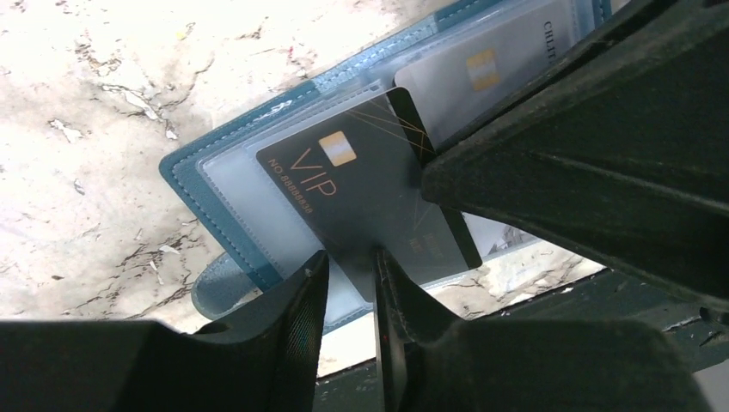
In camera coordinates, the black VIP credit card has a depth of 5 in.
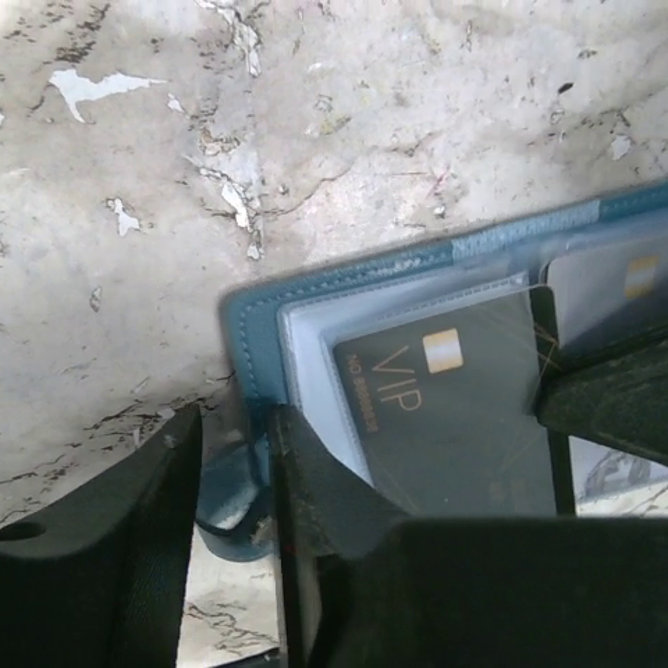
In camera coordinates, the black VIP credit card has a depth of 6 in.
